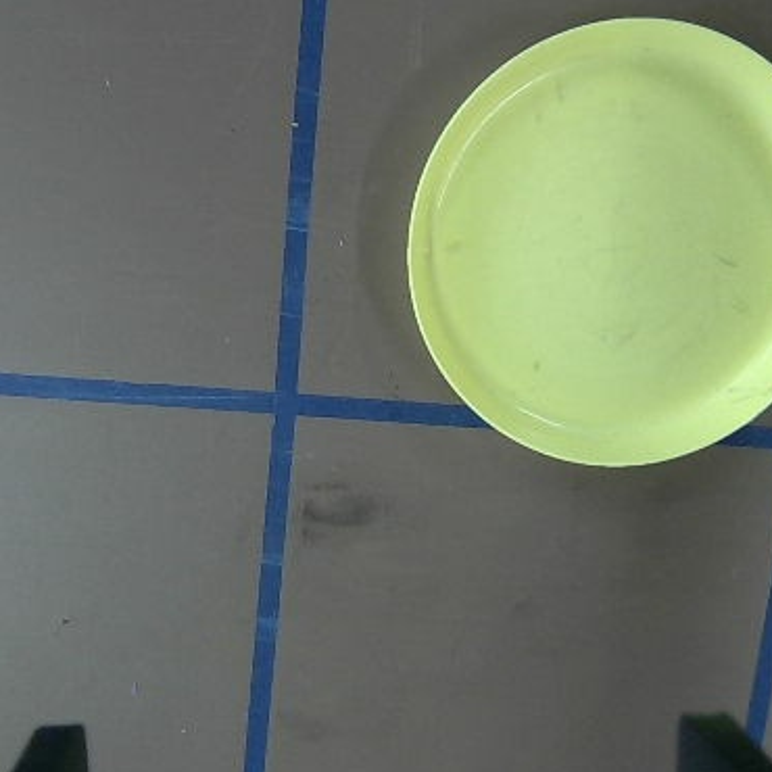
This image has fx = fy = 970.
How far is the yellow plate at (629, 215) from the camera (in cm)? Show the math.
Real size ≈ 18.6 cm
Opposite edges: (628, 19), (628, 464)
Size in the image = 464 − 19 = 445 px
Distance = focal length × real size / size in the image = 970 × 18.6 / 445 = 40.5 cm
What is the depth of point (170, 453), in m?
0.431
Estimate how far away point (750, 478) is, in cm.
44.0
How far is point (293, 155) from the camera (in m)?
0.409
